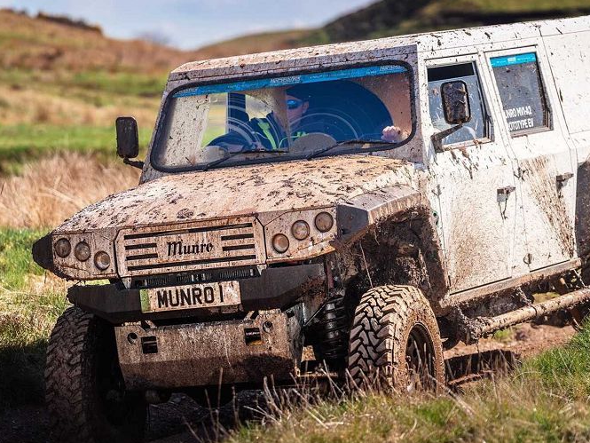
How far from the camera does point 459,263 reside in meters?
13.5

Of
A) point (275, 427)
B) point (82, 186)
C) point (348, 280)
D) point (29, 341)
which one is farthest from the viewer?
point (82, 186)

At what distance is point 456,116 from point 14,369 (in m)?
4.04

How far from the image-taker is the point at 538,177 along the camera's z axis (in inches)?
586

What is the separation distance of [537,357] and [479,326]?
31.5 inches

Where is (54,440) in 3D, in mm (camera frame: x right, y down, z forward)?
(-1262, 1150, 12153)

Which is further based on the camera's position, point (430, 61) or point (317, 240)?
point (430, 61)

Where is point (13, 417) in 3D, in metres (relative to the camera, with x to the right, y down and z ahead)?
(-1.77, 1.23, 14.54)

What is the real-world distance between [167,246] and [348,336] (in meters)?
1.36

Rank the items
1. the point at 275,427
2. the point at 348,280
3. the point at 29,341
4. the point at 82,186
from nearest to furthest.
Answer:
the point at 275,427, the point at 348,280, the point at 29,341, the point at 82,186

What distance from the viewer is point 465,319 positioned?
13803mm

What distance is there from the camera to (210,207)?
1148 cm

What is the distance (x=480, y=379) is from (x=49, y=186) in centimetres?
1404

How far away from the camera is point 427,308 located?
1215cm

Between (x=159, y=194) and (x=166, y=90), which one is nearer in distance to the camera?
(x=159, y=194)

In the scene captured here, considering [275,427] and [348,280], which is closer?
[275,427]

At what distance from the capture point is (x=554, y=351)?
1465 cm

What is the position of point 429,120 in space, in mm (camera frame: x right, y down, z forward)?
(774, -581, 13313)

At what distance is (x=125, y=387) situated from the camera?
11947 mm

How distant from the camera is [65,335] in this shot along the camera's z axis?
12153 mm

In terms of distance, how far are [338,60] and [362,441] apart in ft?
13.5

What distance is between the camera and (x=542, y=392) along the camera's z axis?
1158 cm

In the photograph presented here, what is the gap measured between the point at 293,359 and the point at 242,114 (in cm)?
316
